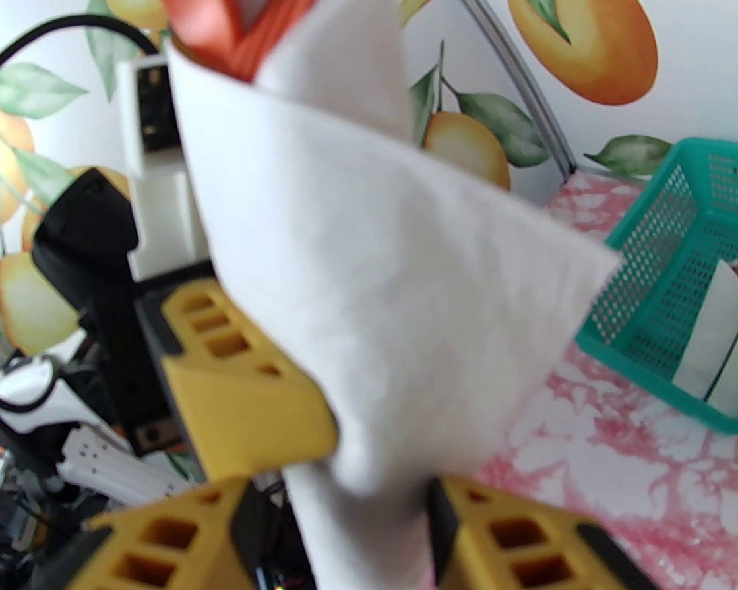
Is pixel column 227, row 301 at a shallower depth than pixel column 70, row 422?
1. Yes
2. No
=> 1
From the viewpoint of this shot, is pixel column 301, row 220 under 10cm away?
1. Yes
2. No
=> 1
Tell me: pixel column 684, row 464 or pixel column 363, row 23, which is nearer the camera?
1. pixel column 684, row 464
2. pixel column 363, row 23
=> 2
Compute the depth of pixel column 257, row 252 in camera coordinates.
1. 71.3cm
2. 8.1cm
3. 16.7cm
4. 34.5cm
=> 2
What's the depth to pixel column 356, row 272?
1. 7.4cm
2. 70.7cm
3. 15.6cm
4. 33.2cm
=> 1
